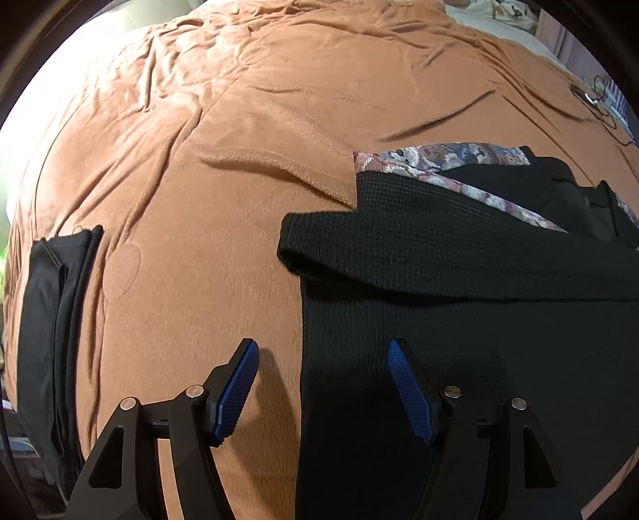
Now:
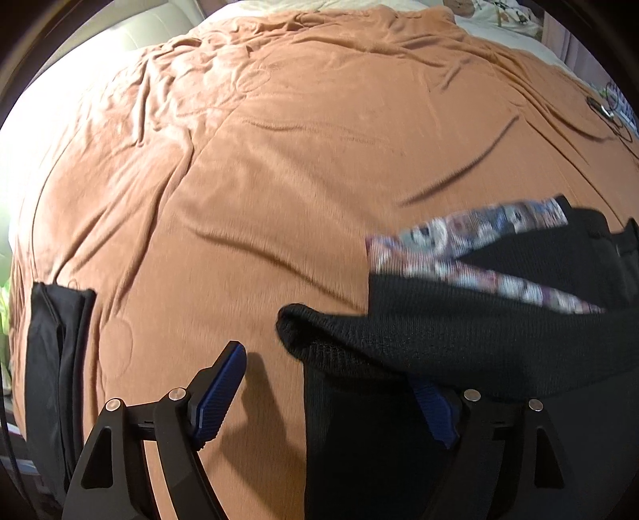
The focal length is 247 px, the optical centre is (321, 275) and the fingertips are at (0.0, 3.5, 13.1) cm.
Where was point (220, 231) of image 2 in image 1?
[233, 156]
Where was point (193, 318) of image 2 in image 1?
[204, 226]
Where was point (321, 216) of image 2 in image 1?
[316, 146]
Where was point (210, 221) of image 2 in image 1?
[223, 152]
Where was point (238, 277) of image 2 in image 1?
[246, 191]
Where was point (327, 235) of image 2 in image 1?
[321, 158]
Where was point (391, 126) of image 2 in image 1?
[376, 91]
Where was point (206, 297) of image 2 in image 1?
[217, 208]
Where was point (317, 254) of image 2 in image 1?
[314, 169]
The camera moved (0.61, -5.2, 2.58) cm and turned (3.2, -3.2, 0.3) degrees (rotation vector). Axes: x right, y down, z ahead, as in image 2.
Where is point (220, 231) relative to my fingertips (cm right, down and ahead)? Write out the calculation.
Match in image 1: (233, 156)
Lens distortion: too large to triangulate
Depth by eye ~ 16.1 cm
Right of the camera ~ -7.1 cm
Down from the camera ~ -3.1 cm
Offset = (right, down, depth) - fingertips = (-7.1, -3.1, 16.1) - (0.0, 3.5, 13.1) = (-7.1, -6.6, 3.0) cm
Would closing now pinch that exact spot? no
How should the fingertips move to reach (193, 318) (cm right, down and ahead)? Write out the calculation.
Match in image 1: (204, 226)
Lens distortion: too large to triangulate
Depth by eye ~ 13.6 cm
Right of the camera ~ -7.9 cm
Down from the camera ~ 2.7 cm
Offset = (right, down, depth) - fingertips = (-7.9, 2.7, 13.6) - (0.0, 3.5, 13.1) = (-7.9, -0.8, 0.5) cm
Would closing now pinch that exact spot? no
